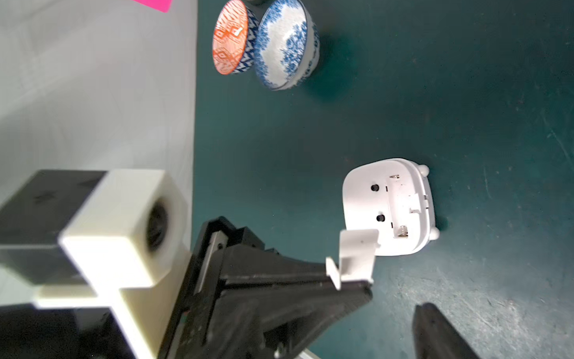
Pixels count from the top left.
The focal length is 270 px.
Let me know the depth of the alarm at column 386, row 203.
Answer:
258mm
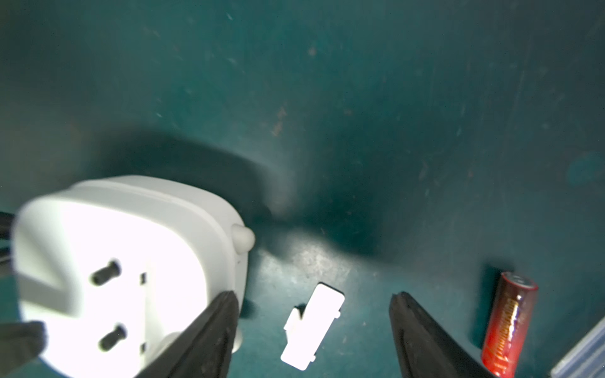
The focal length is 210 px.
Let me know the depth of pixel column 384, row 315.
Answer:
128mm
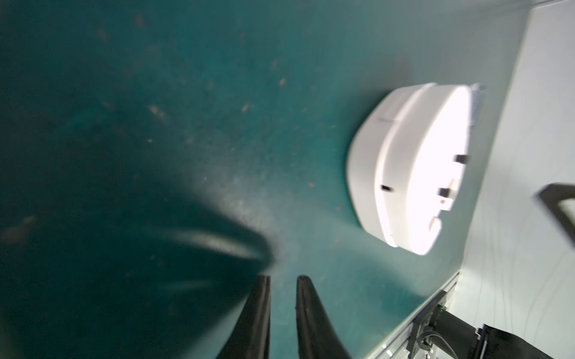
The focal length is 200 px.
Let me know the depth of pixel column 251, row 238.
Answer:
84mm
